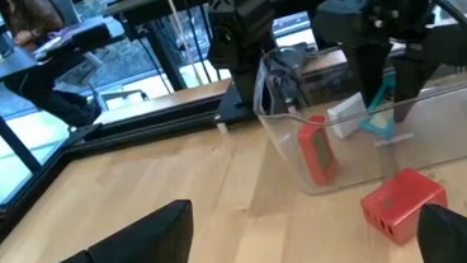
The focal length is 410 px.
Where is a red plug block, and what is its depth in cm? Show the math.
Location: (392, 205)
Opposite edges: (377, 227), (429, 179)
Size in the image = sqrt((429 - 377)**2 + (227 - 179)**2) = 71 px
True size ~ 6.1 cm
Depth = focal length * true size / size in the image = 410 * 6.1 / 71 = 35.2 cm
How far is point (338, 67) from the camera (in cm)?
55.1
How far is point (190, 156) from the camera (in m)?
0.586
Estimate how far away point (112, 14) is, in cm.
108.6
